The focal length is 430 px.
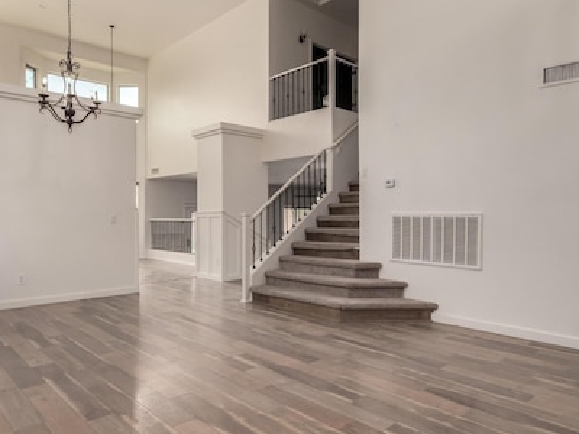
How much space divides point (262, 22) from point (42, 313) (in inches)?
262

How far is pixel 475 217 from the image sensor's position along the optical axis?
4.37 meters

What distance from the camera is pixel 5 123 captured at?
534 cm

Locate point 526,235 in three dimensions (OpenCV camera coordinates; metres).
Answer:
(2.20, 0.17, 4.03)

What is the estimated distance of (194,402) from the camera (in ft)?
8.61

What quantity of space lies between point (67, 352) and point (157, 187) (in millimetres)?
8881

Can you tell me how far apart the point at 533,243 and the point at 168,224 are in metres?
9.29

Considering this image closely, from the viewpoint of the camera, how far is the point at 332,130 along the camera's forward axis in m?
7.12

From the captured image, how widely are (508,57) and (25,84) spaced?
418 inches

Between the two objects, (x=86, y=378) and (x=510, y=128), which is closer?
(x=86, y=378)

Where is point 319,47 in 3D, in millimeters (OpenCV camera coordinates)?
(661, -3805, 9655)

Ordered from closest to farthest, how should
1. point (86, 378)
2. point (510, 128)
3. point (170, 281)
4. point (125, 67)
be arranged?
point (86, 378) < point (510, 128) < point (170, 281) < point (125, 67)

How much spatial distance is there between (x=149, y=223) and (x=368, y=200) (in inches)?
320

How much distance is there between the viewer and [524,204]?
404 centimetres

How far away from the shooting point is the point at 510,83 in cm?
413

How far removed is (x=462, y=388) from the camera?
2864 millimetres

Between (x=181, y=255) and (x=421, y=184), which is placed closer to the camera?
(x=421, y=184)

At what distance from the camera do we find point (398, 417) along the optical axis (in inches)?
96.4

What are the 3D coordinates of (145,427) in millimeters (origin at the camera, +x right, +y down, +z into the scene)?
(-770, 1124, 2314)

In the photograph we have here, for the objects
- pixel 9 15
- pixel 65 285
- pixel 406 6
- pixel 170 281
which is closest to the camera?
pixel 406 6

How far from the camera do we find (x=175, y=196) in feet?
40.8

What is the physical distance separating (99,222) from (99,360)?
10.3 feet

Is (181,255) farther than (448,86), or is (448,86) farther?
(181,255)
